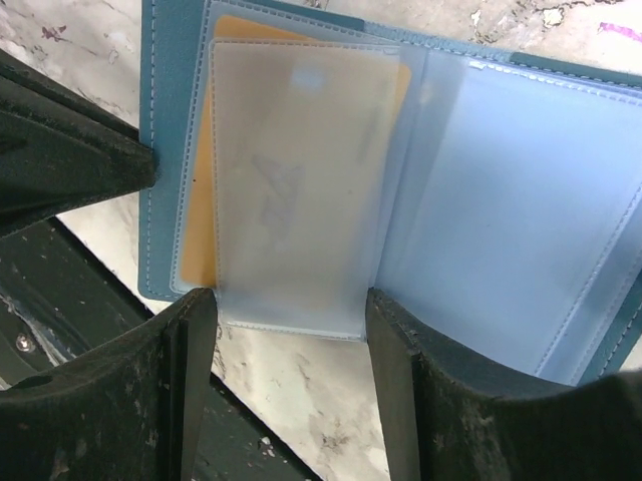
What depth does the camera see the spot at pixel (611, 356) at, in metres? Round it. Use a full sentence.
In this image, the depth of the spot at pixel (611, 356) is roughly 0.13 m.
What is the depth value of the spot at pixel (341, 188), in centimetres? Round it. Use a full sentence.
In this image, the depth of the spot at pixel (341, 188) is roughly 13 cm.
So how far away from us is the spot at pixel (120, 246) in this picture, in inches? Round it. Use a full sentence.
Along the camera's viewing axis, the spot at pixel (120, 246) is 8 in out.
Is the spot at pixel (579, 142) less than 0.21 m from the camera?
Yes
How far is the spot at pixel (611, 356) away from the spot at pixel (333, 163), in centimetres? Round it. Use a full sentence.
The spot at pixel (611, 356) and the spot at pixel (333, 163) are 10 cm apart.
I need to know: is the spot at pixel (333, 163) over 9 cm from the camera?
Yes
